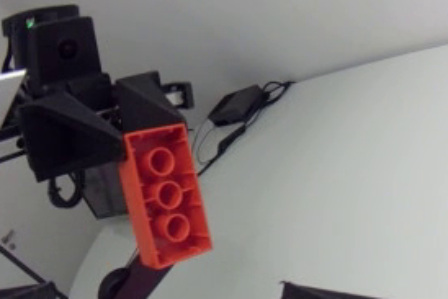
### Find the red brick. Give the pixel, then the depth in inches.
167,195, 7.2 in

